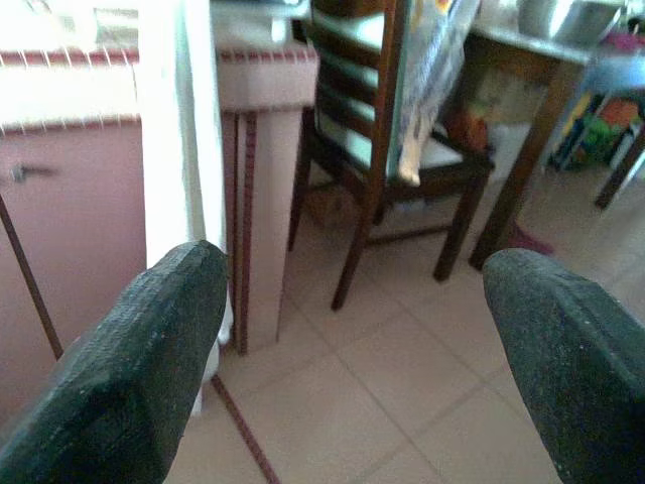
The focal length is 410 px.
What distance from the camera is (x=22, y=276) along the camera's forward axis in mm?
610

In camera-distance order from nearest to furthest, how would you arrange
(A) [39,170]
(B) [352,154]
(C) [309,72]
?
1. (A) [39,170]
2. (C) [309,72]
3. (B) [352,154]

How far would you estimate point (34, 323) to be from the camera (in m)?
0.670

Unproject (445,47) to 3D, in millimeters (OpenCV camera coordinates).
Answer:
(277, -425, 917)

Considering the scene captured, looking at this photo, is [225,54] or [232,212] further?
[232,212]

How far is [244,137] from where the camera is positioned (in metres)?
0.671

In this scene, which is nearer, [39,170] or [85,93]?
[85,93]

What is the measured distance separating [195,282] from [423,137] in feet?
3.145

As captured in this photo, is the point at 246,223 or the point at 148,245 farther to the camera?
the point at 246,223

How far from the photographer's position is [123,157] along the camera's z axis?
590 mm

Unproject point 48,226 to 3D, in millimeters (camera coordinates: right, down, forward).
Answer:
(-401, -13, 587)

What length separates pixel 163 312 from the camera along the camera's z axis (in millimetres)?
68

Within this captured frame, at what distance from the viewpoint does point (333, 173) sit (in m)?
1.071

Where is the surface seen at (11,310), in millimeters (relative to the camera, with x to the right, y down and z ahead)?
(-490, 117, 631)

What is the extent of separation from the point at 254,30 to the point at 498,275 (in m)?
0.675

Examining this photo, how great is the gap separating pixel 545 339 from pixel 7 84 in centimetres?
54.4

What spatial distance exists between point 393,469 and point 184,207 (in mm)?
696

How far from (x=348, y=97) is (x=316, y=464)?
0.791 metres

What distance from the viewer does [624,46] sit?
3.874 ft

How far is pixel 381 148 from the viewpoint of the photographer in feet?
2.878

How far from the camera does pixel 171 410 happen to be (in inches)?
2.72

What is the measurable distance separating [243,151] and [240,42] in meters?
0.170

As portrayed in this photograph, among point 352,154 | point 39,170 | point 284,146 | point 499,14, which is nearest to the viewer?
point 39,170
